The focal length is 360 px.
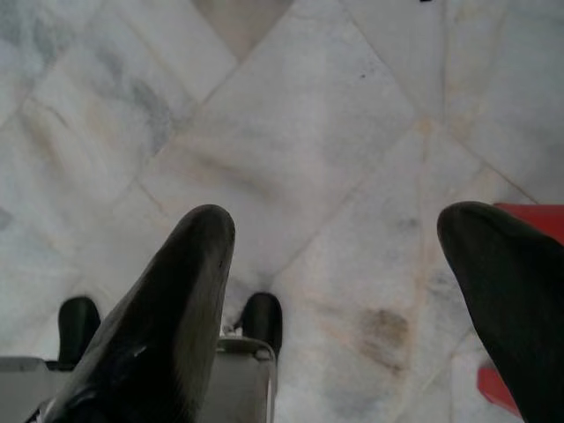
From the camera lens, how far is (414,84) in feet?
2.201

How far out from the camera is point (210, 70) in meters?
0.683

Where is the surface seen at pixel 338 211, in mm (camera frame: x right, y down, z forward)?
(101, 7, 656)

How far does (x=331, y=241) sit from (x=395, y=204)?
13.5cm

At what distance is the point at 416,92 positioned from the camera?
26.37 inches

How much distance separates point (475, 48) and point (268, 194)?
1.567ft

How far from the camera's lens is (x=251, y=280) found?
2.135 feet

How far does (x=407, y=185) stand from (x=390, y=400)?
38.5cm

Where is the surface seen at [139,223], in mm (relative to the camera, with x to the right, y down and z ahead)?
(-269, 30, 667)

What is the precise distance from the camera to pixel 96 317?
653 millimetres

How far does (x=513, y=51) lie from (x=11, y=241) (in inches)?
39.96

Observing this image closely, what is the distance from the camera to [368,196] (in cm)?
65.6

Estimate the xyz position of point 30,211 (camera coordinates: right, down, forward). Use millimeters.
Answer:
(-483, 7, 678)

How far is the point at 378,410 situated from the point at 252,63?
0.675 metres

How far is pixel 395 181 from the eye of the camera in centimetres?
65.7

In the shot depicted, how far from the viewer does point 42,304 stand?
0.662 meters

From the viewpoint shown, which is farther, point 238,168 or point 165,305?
point 238,168

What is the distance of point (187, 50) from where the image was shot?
0.687 meters

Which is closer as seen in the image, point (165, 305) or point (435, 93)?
point (165, 305)

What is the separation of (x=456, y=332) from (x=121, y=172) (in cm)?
68.3
